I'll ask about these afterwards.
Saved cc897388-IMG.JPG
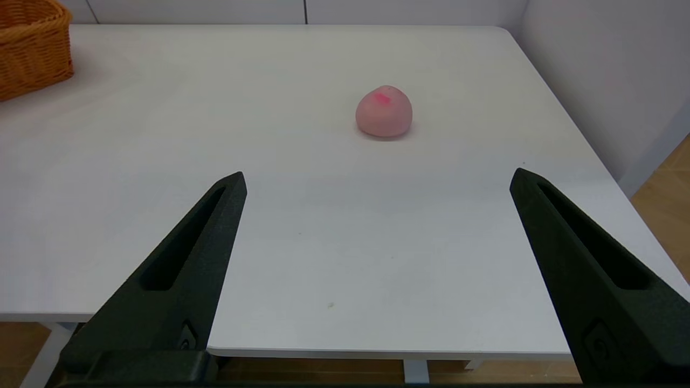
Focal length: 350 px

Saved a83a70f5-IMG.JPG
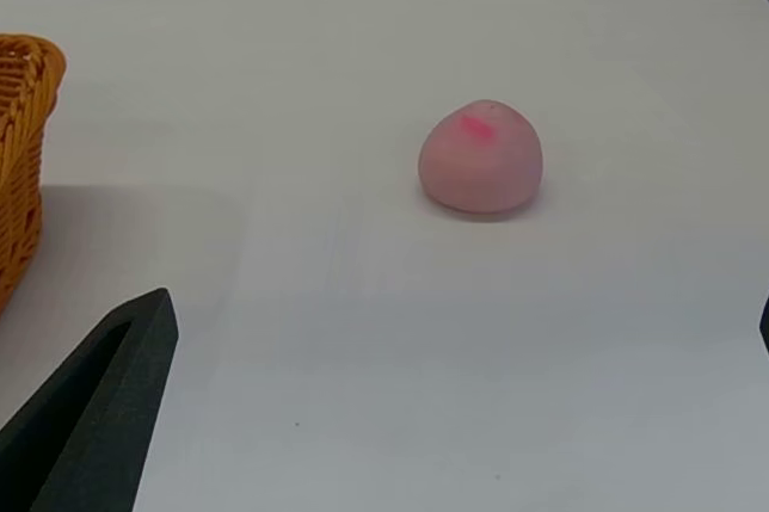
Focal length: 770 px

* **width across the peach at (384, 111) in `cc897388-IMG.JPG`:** 6.2 centimeters.
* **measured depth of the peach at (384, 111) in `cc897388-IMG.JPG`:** 36.9 centimeters.
